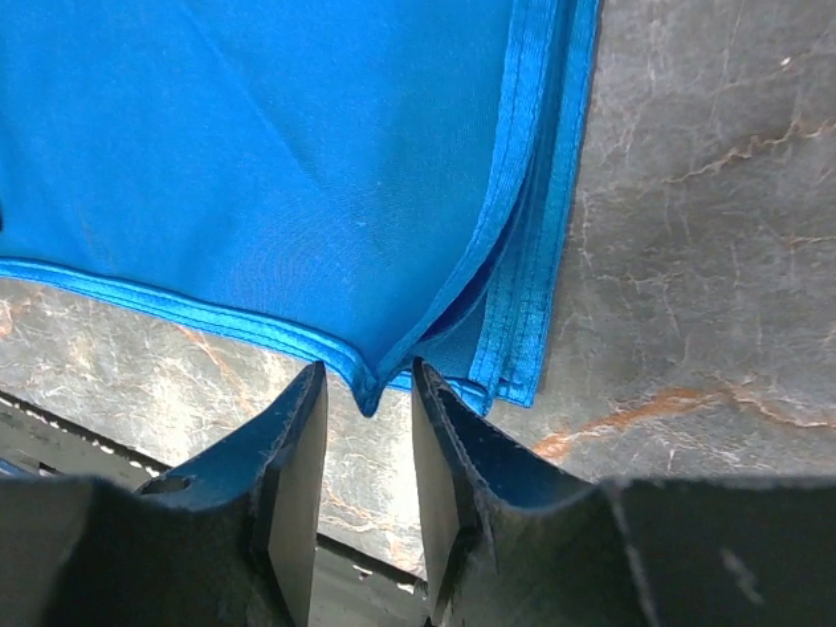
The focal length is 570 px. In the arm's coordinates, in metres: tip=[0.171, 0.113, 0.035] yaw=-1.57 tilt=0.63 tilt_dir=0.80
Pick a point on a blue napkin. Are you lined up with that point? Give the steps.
Blue napkin: pixel (270, 166)
Going straight down, the gripper lands at: (406, 336)
Offset right in the picture ≈ -0.047 m
Offset up in the picture ≈ 0.044 m
Picture right, in the arm's axes = (cos(yaw), sin(yaw)) = (cos(-1.57), sin(-1.57)) = (0.001, -1.000)
Picture up, in the arm's axes = (-sin(yaw), cos(yaw)) = (1.000, 0.001)
Move = offset right · picture right + offset up · picture up = -0.047 · (0.001, -1.000) + 0.044 · (1.000, 0.001) = (0.044, 0.047) m
Target = tip + move = (0.171, 0.113) + (0.044, 0.047) = (0.215, 0.160) m
Length of the move = √(0.044² + 0.047²) = 0.064 m
Lined up (within 0.02 m)? 0.064 ≥ 0.02, so no
